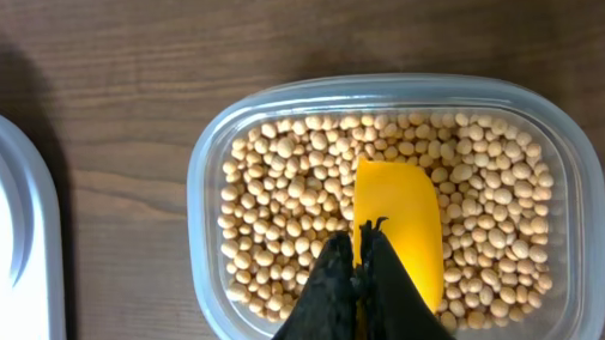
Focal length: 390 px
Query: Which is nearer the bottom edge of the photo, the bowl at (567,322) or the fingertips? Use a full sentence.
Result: The bowl at (567,322) is closer to the bottom edge than the fingertips.
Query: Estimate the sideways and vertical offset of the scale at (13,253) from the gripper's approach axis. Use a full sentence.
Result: In the gripper's own frame, pointing the fingers straight at the scale at (13,253) calls for a shift of 0.208 meters left and 0.102 meters down.
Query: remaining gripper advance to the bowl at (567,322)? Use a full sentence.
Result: The axial distance from the jaws to the bowl at (567,322) is 0.026 meters.
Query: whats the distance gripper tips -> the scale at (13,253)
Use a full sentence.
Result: From the end effector fingertips to the scale at (13,253) it is 0.258 meters.
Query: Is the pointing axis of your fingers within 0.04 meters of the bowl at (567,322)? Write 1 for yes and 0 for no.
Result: 0
